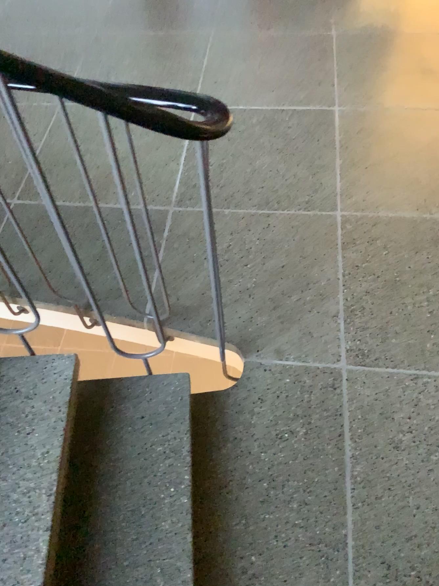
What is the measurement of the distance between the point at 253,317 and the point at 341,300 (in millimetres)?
319

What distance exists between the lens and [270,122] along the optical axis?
2456mm

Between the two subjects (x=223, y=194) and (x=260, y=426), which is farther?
(x=223, y=194)

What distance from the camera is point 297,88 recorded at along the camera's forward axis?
103 inches

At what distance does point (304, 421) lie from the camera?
1.56m

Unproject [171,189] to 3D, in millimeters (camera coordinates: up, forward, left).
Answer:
(436, 2204, 202)

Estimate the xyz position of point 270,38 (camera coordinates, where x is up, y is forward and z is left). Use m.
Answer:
(1.41, 2.91, -0.28)

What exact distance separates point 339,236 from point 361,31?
5.06 ft

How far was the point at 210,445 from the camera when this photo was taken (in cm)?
154

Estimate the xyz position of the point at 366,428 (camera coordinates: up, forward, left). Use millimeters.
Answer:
(-399, 1539, -432)

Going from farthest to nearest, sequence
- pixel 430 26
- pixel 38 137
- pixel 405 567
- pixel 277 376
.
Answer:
pixel 430 26
pixel 38 137
pixel 277 376
pixel 405 567

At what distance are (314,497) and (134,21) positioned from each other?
9.37 feet

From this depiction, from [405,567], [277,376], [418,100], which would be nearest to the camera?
[405,567]

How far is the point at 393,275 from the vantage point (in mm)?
1876

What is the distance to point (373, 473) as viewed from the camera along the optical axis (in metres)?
1.46

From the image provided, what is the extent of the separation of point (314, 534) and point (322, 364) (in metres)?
0.51

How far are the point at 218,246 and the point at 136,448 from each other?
35.2 inches

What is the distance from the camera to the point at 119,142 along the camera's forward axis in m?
1.87

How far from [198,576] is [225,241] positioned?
116cm

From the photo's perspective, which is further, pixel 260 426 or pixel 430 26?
pixel 430 26

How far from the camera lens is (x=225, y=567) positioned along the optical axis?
134 centimetres

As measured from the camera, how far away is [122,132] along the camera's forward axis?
1.82 meters

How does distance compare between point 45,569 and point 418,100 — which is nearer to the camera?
point 45,569
